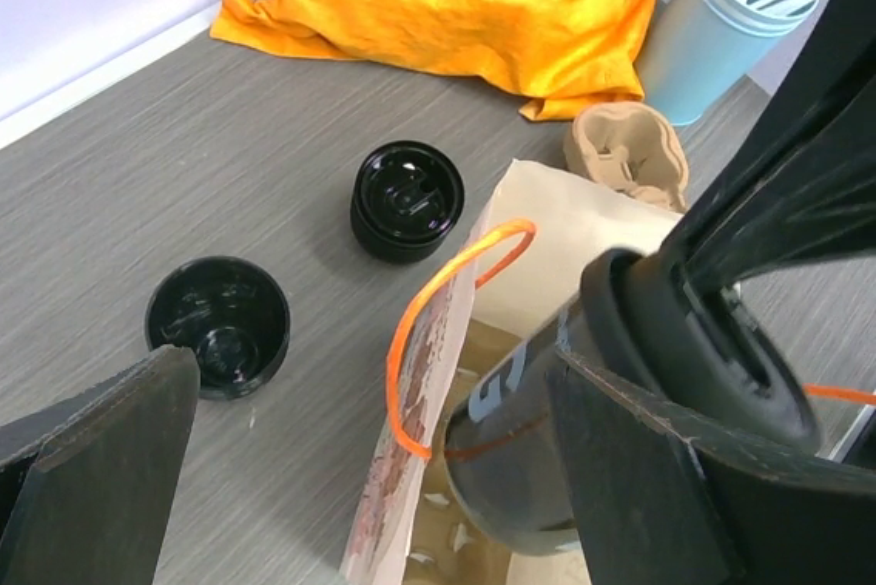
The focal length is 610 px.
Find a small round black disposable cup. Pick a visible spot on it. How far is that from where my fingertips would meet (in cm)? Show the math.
Where the fingertips would meet: at (370, 361), depth ~ 14.9 cm
Small round black disposable cup: at (219, 307), depth ~ 43.7 cm
Ahead = object depth - fingertip depth = 43.7 - 14.9 = 28.8 cm
Right of the fingertips ~ -11.5 cm
Down from the fingertips ~ -0.3 cm
Distance = sqrt(ahead**2 + right**2 + down**2) = sqrt(28.8**2 + (-11.5)**2 + (-0.3)**2) = 31.0 cm
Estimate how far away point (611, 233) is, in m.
0.315
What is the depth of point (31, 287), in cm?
48.9
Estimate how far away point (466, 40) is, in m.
0.575
